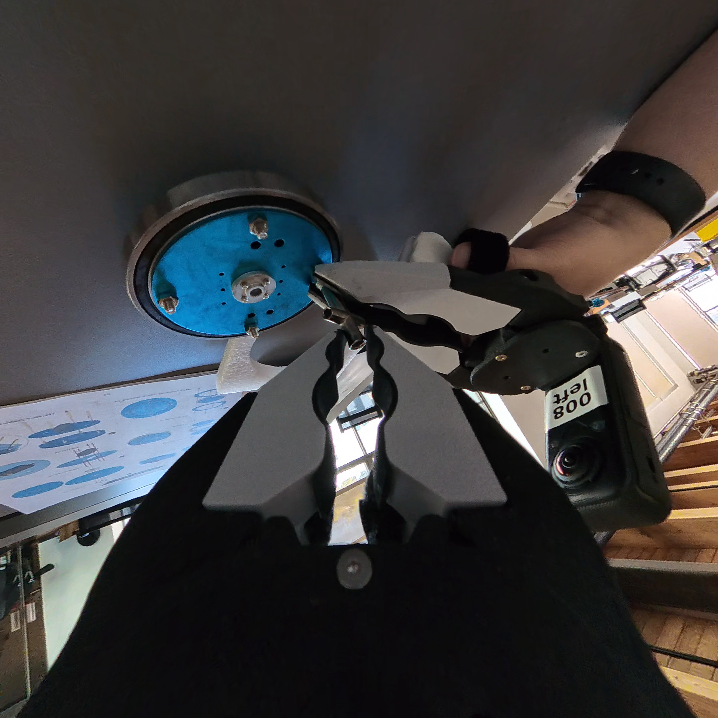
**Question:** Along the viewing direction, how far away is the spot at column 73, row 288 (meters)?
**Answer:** Relative to the camera, the spot at column 73, row 288 sits at a depth of 0.13 meters.

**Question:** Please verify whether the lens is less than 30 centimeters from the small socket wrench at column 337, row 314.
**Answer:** yes

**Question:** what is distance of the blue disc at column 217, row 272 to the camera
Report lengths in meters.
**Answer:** The camera is separated from the blue disc at column 217, row 272 by 0.13 meters.

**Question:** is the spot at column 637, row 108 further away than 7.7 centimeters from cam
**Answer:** yes

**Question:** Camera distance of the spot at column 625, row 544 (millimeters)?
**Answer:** In camera coordinates, the spot at column 625, row 544 has a depth of 3746 millimeters.

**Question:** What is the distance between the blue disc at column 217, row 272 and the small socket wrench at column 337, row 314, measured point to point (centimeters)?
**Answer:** Straight-line distance, the blue disc at column 217, row 272 to the small socket wrench at column 337, row 314: 5 centimeters.

